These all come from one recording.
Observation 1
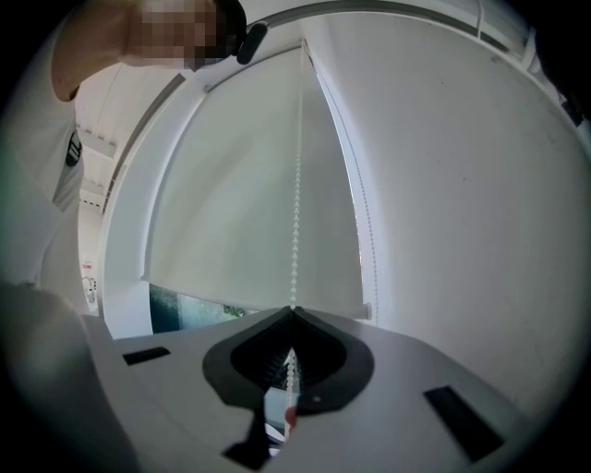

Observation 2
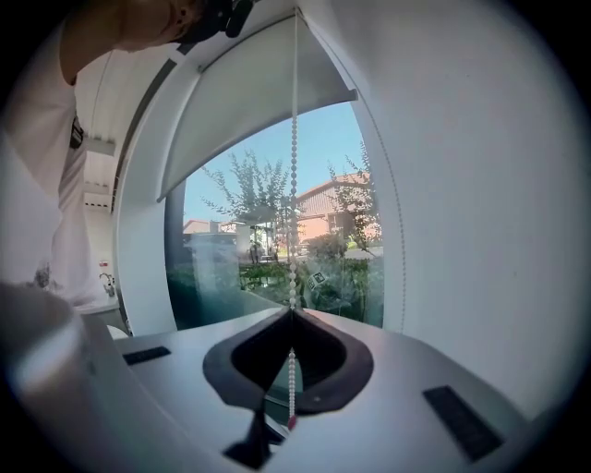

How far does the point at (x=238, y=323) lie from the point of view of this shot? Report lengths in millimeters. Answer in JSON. {"value_mm": 75}
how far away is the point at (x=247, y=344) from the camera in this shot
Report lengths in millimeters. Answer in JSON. {"value_mm": 62}
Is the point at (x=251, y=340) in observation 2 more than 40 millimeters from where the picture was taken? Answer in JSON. {"value": true}
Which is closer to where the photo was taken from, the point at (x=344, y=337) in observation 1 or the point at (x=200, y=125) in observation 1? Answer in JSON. {"value": "point at (x=344, y=337) in observation 1"}
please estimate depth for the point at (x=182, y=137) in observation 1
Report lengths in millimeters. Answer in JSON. {"value_mm": 483}
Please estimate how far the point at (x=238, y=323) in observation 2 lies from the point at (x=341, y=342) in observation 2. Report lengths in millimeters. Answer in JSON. {"value_mm": 61}
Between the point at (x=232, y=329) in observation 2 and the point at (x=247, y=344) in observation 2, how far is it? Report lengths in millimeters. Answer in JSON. {"value_mm": 14}
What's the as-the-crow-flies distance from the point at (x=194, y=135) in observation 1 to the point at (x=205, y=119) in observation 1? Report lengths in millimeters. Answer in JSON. {"value_mm": 93}
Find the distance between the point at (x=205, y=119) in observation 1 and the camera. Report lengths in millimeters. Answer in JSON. {"value_mm": 439}
